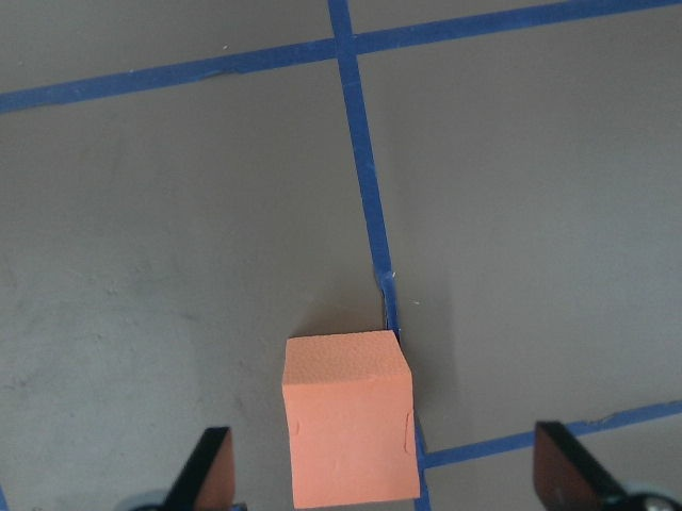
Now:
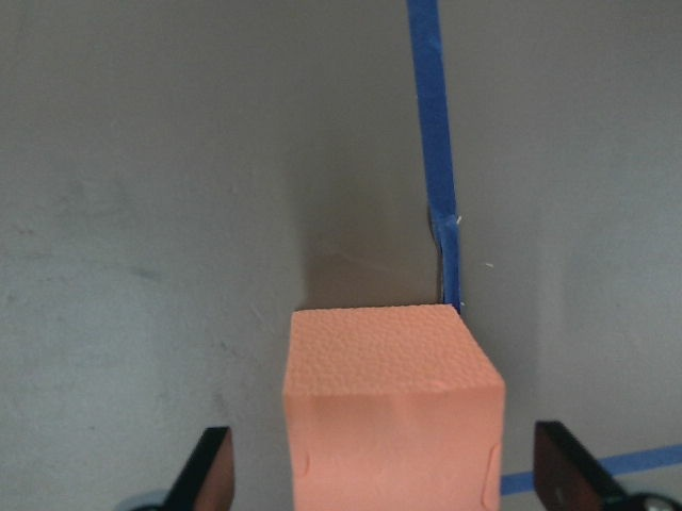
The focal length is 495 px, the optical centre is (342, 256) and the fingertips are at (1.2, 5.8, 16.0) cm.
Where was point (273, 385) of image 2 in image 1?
[275, 390]
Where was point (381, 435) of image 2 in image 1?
[341, 409]
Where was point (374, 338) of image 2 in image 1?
[338, 352]
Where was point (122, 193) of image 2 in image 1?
[175, 266]
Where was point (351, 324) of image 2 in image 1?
[324, 344]
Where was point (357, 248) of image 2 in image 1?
[328, 296]
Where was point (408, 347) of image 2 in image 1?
[359, 357]
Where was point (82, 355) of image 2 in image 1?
[146, 373]
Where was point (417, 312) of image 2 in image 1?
[369, 336]
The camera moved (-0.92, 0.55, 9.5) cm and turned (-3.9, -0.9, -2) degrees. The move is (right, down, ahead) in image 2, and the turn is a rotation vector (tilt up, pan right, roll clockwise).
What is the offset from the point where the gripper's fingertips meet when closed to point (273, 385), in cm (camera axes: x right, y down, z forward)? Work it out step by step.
Match in image 1: (275, 390)
Lens distortion: small
With the camera's turn undone = (275, 390) rotated by (3.9, 0.9, 2) degrees = (280, 352)
Shift in y = 352 - 385 = -33 px
Pixels from centre = 352 - 256 = 96 px
Depth = (focal length * move down - pixels from centre * move ahead) / shift = (495 * 0.55 - 96 * 9.5) / (-33) = (272.25 - 912) / (-33) = -639.75 / (-33) = 19.4 cm
Right of the camera = (x - centre x) * depth / focal length = (273 - 342) * 19.4 / 495 = -2.7 cm
Down from the camera = (y - centre y) * depth / focal length = (385 - 256) * 19.4 / 495 = 5.1 cm
From the fingertips = (right, down, depth) - fingertips = (-2.7, 5.1, 19.4) - (1.2, 5.8, 16.0) = (-3.9, -0.7, 3.4) cm
Between the fingers? no
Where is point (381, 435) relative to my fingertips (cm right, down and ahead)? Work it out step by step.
Match in image 1: (341, 409)
Lens distortion: small
With the camera's turn undone = (341, 409) rotated by (3.9, 0.9, 2) degrees = (344, 373)
Shift in y = 373 - 435 = -62 px
Pixels from centre = 373 - 256 = 117 px
Depth = (focal length * move down - pixels from centre * move ahead) / shift = (495 * 0.55 - 117 * 9.5) / (-62) = (272.25 - 1111.5) / (-62) = -839.25 / (-62) = 13.5 cm
Right of the camera = (x - centre x) * depth / focal length = (381 - 342) * 13.5 / 495 = 1.1 cm
Down from the camera = (y - centre y) * depth / focal length = (435 - 256) * 13.5 / 495 = 4.9 cm
From the fingertips = (right, down, depth) - fingertips = (1.1, 4.9, 13.5) - (1.2, 5.8, 16.0) = (-0.1, -0.9, -2.5) cm
Between the fingers? maybe
